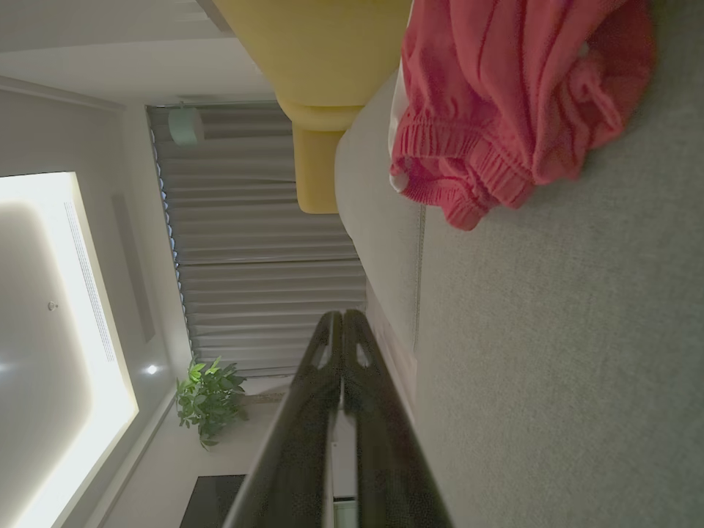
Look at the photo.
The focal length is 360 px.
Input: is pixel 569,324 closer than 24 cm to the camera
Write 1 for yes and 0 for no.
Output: 1
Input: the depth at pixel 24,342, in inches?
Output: 82.7 in
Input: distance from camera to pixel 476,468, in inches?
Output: 10.1 in
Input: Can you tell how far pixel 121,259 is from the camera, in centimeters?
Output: 330.9 cm
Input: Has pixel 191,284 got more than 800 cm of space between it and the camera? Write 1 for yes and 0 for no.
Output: 0
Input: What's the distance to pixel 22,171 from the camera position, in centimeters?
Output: 221.5 cm
